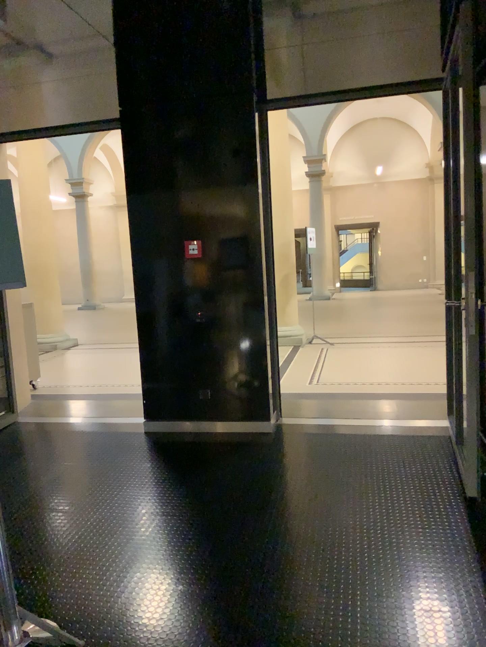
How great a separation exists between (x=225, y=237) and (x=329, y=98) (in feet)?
4.39

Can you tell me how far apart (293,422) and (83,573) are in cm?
250

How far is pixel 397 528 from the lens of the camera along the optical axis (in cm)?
273

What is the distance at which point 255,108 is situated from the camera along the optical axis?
3.97 m

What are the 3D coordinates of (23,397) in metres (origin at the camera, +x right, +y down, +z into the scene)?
(-1.88, 0.69, 4.61)

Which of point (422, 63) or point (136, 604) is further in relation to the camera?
point (422, 63)

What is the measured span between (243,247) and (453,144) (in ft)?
5.31

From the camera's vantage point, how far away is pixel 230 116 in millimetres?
3990

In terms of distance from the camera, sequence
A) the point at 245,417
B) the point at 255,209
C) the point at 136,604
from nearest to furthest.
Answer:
the point at 136,604 → the point at 255,209 → the point at 245,417

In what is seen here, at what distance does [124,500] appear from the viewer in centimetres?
322

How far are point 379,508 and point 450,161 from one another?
2104mm

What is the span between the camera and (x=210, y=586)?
2398 mm

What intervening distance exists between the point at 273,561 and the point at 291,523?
0.34 meters

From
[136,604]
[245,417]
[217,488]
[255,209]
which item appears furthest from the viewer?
[245,417]

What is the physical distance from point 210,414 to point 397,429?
1549 millimetres

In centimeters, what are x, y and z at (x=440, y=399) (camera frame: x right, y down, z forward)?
(171, 72, 462)

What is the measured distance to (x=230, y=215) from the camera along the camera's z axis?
408 cm

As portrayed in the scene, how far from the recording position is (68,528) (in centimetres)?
297

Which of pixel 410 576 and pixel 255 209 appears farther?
pixel 255 209

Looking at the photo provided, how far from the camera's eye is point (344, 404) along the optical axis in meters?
4.85

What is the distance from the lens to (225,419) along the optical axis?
14.9 ft

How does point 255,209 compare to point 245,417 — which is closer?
point 255,209

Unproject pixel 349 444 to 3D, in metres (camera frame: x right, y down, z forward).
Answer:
(0.77, 0.92, 3.86)
